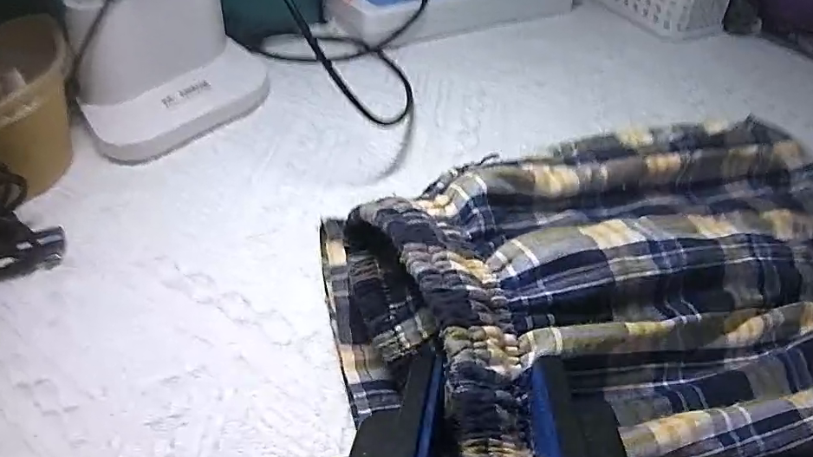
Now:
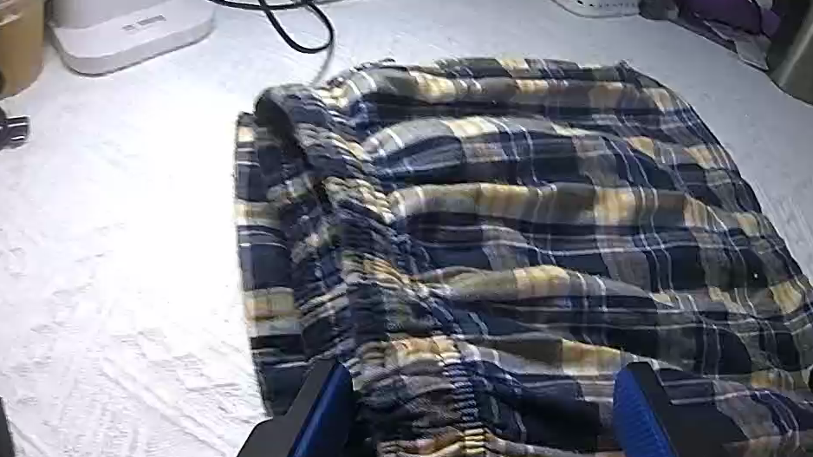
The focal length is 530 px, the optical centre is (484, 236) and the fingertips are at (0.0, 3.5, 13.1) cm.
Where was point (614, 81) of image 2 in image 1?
[747, 144]
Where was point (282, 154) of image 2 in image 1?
[387, 290]
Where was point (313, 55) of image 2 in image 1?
[393, 127]
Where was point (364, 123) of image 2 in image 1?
[482, 233]
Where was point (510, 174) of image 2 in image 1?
[657, 295]
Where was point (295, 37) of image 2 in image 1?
[367, 102]
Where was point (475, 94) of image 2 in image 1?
[601, 181]
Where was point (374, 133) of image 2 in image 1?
[499, 245]
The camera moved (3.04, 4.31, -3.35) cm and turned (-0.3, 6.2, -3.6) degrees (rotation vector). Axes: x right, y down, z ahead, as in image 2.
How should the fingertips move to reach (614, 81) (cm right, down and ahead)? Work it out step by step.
In image 1: (747, 144)
Lens distortion: large, but it mostly cancels out here
Without the rotation = (747, 144) rotated by (0.3, -6.2, 3.6) degrees = (684, 160)
Shift in y = 160 - 81 = 79 px
Pixels from centre = 160 - 236 = -76 px
Depth = (focal length · move down - pixels from centre · move ahead) / shift = (530 · 4.31 - (-76) · (-3.35)) / 79 = (2284.3 - 254.6) / 79 = 2029.7 / 79 = 25.7 cm
Right of the camera ≈ 6.6 cm
Down from the camera ≈ -7.9 cm
From the fingertips = (right, down, depth) - fingertips = (6.6, -7.9, 25.7) - (0.0, 3.5, 13.1) = (6.6, -11.4, 12.6) cm
If I closed now, would that point be between the fingertips? no
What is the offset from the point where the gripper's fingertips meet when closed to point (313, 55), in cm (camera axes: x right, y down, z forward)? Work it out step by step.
In image 1: (393, 127)
Lens distortion: too large to triangulate
Estimated depth ≈ 29.3 cm
Right of the camera ≈ -10.2 cm
Down from the camera ≈ -10.8 cm
From the fingertips = (right, down, depth) - fingertips = (-10.2, -10.8, 29.3) - (0.0, 3.5, 13.1) = (-10.2, -14.3, 16.2) cm
If I closed now, would that point be between the fingertips? no
